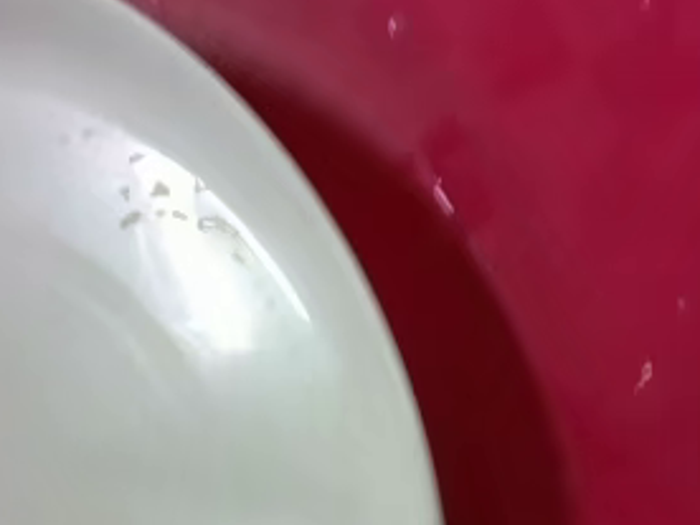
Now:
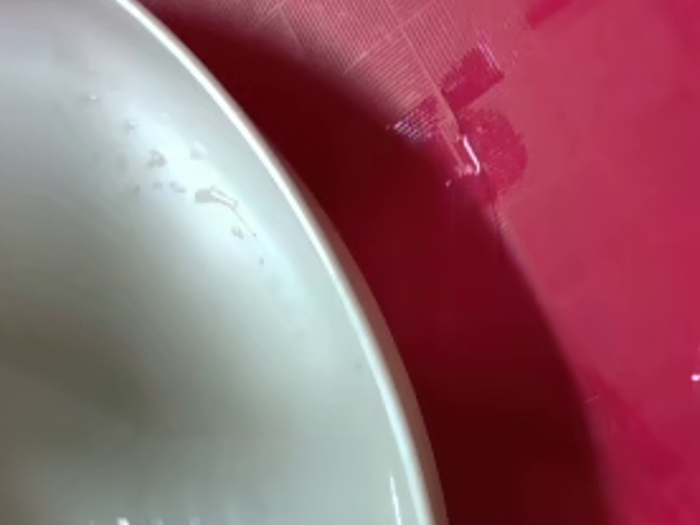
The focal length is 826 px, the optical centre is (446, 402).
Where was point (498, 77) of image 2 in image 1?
[470, 140]
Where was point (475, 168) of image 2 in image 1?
[451, 212]
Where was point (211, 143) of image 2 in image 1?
[213, 187]
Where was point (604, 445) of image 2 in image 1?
[564, 444]
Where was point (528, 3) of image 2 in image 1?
[496, 80]
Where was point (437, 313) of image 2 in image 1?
[416, 335]
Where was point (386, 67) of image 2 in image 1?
[373, 127]
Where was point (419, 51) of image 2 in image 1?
[403, 116]
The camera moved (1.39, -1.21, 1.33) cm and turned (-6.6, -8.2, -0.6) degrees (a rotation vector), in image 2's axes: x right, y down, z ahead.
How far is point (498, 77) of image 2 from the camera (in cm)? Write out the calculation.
Match in image 1: (470, 140)
Lens distortion: small
Without the rotation = (470, 140) rotated by (6.6, 8.2, 0.6) degrees = (597, 27)
Parallax in x = 597 - 498 = 99 px
Pixels from centre = 597 - 446 = 151 px
Depth = (focal length * move right - pixels from centre * move ahead) / parallax = (826 * 1.39 - 151 * 1.33) / 99 = (1148.14 - 200.83) / 99 = 947.31 / 99 = 9.6 cm
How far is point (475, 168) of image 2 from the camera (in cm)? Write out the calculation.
Match in image 1: (451, 212)
Lens distortion: small
Without the rotation = (451, 212) rotated by (6.6, 8.2, 0.6) degrees = (575, 106)
Parallax in x = 575 - 475 = 100 px
Pixels from centre = 575 - 446 = 129 px
Depth = (focal length * move right - pixels from centre * move ahead) / parallax = (826 * 1.39 - 129 * 1.33) / 100 = (1148.14 - 171.57) / 100 = 976.57 / 100 = 9.8 cm
